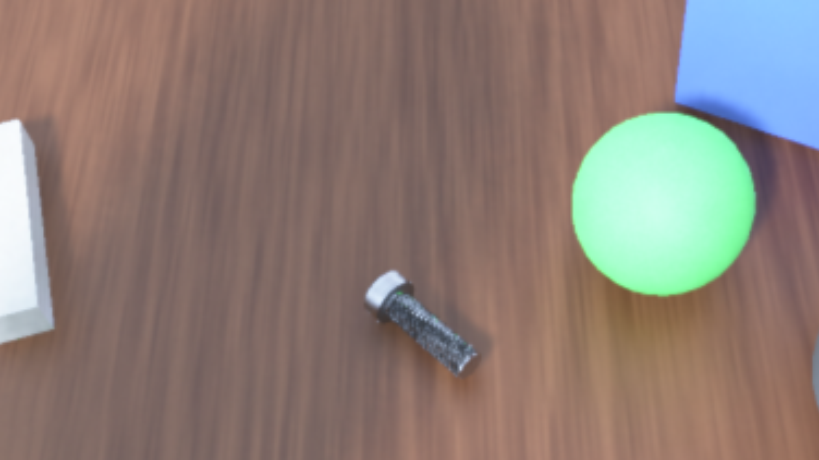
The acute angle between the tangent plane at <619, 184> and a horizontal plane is 38 degrees.
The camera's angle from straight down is 37 degrees.
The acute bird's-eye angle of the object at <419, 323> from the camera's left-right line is 47 degrees.
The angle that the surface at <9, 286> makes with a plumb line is 90 degrees.
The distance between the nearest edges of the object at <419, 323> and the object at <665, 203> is 3.5 cm.
